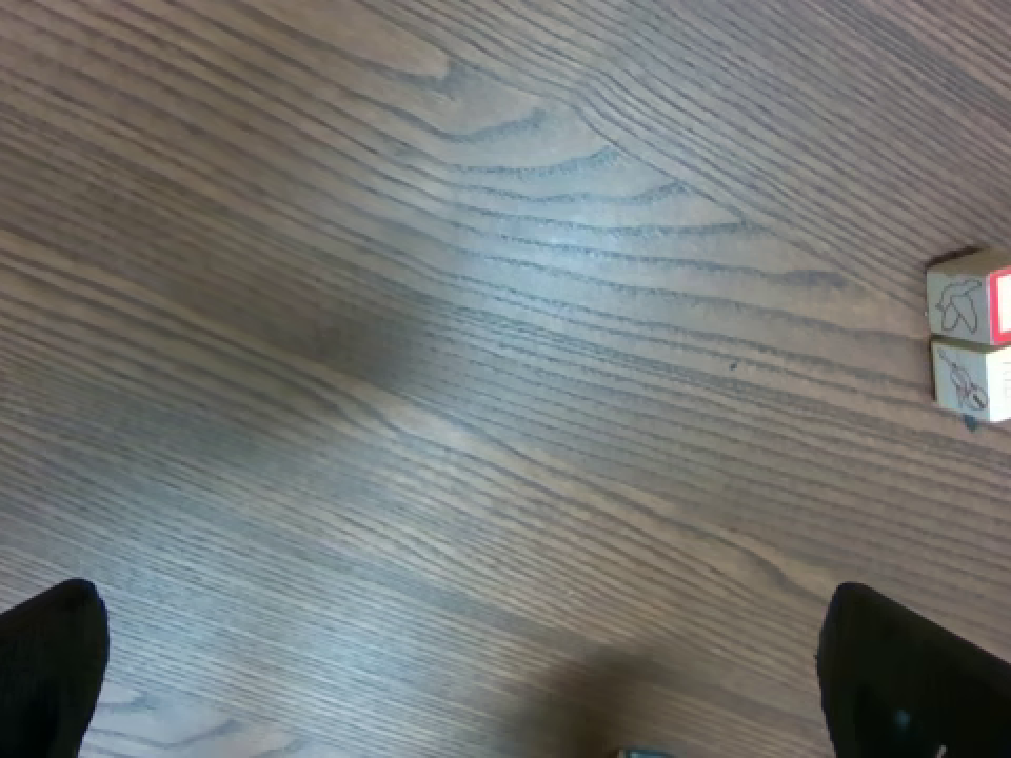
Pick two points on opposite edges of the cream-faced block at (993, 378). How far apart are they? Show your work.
True size ≈ 3.1 cm
Edges: (993, 349), (994, 423)
Size in pixels = sqrt((994 - 993)^2 + (423 - 349)^2) = 74 px
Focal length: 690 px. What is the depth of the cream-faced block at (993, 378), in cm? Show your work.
Depth = focal length * true size / size in pixels = 690 * 3.1 / 74 = 28.9 cm
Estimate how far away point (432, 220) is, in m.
0.259
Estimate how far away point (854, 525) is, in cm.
31.7
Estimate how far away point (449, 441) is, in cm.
28.0
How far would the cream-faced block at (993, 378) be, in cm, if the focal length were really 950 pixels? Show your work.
Depth = focal length * true size / size in pixels = 950 * 3.1 / 74 = 39.8 cm
